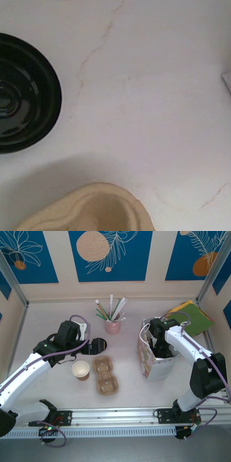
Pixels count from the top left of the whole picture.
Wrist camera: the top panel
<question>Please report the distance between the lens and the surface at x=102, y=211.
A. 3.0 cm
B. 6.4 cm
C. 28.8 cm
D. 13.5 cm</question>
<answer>C</answer>
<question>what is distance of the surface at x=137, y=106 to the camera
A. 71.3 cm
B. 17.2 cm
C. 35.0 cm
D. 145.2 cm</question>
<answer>C</answer>
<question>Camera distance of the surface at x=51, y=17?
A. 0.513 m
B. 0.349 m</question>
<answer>B</answer>
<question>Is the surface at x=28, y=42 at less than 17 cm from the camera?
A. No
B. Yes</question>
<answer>A</answer>
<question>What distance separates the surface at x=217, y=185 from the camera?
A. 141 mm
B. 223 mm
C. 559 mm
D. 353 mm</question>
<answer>D</answer>
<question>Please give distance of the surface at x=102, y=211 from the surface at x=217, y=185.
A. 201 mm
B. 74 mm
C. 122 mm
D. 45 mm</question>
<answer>C</answer>
